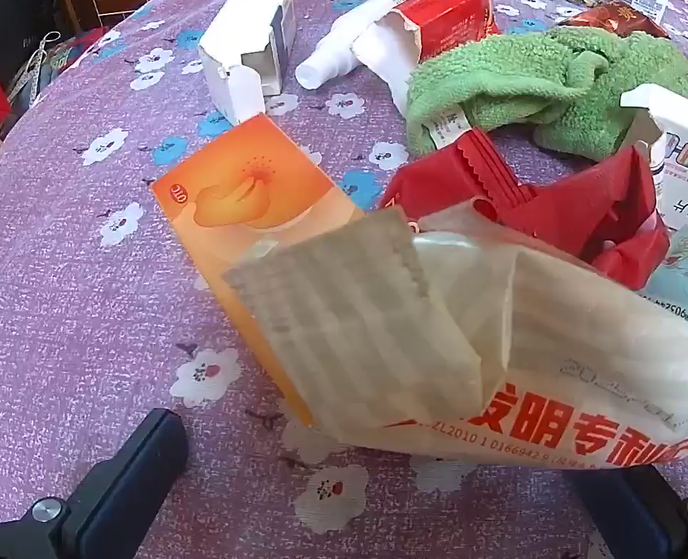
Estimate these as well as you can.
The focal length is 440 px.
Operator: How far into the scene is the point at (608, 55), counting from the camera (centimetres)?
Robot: 12.7 cm.
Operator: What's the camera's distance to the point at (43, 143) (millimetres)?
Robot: 194 mm.
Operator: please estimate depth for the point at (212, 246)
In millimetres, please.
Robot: 118 mm.
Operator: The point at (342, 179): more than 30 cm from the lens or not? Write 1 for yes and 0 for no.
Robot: 0
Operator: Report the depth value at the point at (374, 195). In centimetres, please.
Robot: 15.8 cm.
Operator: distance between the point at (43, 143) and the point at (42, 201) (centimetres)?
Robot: 5.2 cm.
